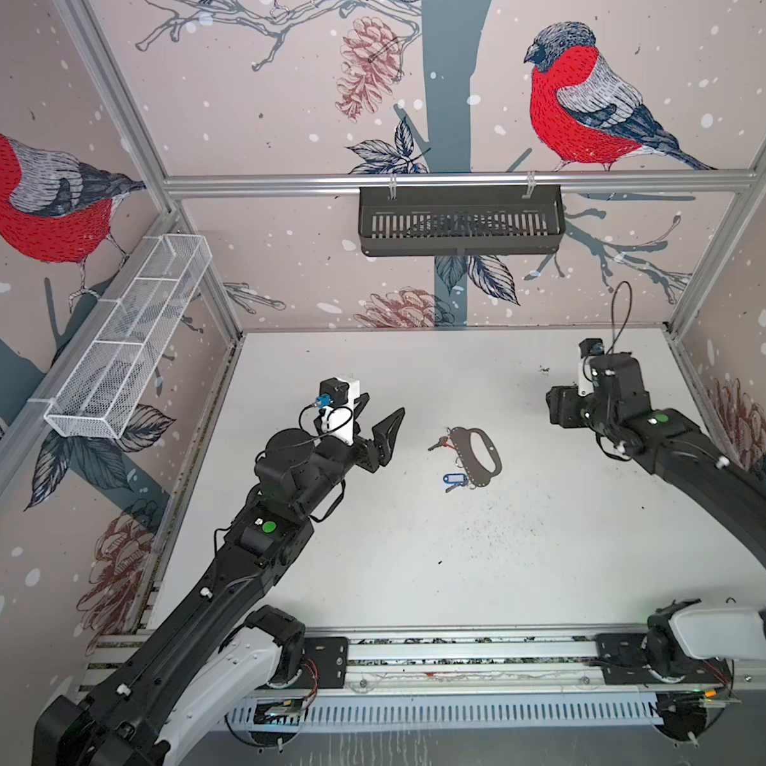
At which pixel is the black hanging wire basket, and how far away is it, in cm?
(429, 221), 110.7 cm
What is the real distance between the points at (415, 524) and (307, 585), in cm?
22.3
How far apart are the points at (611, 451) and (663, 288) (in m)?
0.48
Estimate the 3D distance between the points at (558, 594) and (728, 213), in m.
0.88
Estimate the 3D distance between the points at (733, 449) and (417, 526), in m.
0.74
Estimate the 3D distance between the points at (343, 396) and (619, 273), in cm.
85.7
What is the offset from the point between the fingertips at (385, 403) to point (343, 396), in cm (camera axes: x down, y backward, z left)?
-1.8, 12.1, 4.2
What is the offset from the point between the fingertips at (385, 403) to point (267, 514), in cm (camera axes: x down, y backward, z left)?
12.6, 15.5, 13.0
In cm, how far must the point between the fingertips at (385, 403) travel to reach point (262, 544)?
27.1
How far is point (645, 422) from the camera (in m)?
0.60
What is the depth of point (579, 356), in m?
0.78
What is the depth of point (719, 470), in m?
0.52
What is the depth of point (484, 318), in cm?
127.5
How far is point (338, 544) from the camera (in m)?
0.88
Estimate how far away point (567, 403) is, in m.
0.76
